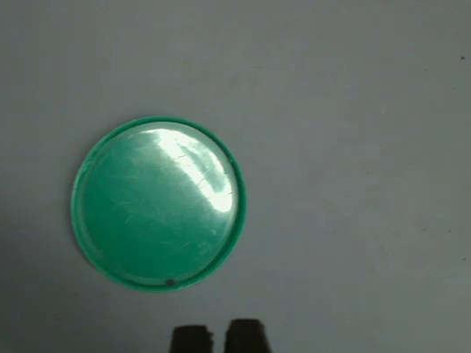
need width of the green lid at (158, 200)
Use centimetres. 8.9 cm
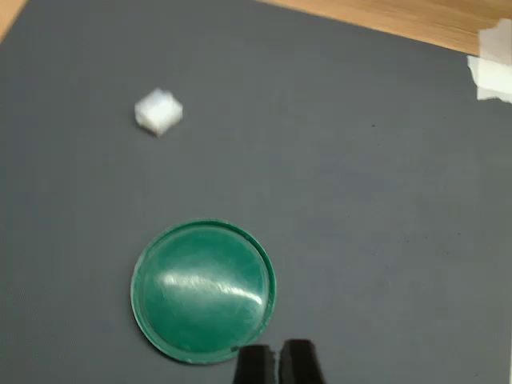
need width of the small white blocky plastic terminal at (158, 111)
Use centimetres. 3.3 cm
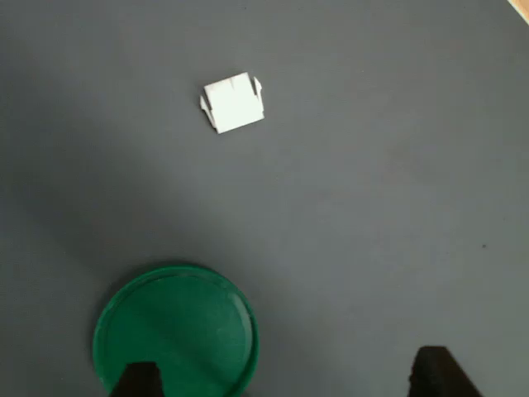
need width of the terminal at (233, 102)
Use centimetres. 3.1 cm
